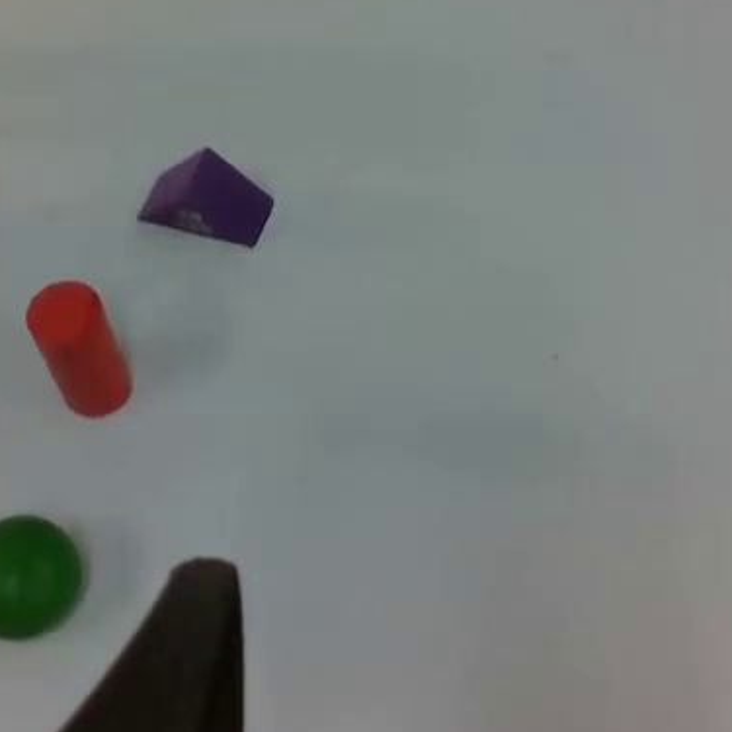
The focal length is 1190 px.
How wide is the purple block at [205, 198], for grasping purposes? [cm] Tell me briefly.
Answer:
Width-wise, the purple block at [205, 198] comes in at 3.7 cm.
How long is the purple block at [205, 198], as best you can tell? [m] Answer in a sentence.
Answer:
A ruler laid along the purple block at [205, 198] would read about 0.056 m.
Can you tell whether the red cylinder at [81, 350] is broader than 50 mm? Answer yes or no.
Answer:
no
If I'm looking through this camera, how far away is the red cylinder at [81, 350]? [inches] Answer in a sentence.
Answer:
From the viewpoint of this photo, the red cylinder at [81, 350] is 17.8 in away.
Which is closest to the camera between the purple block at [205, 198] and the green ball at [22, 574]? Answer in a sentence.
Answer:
Comparing how far the purple block at [205, 198] and the green ball at [22, 574] are from the camera, the nearer is the green ball.
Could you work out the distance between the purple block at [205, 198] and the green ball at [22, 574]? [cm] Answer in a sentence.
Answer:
The distance from the purple block at [205, 198] to the green ball at [22, 574] is 18.6 cm.
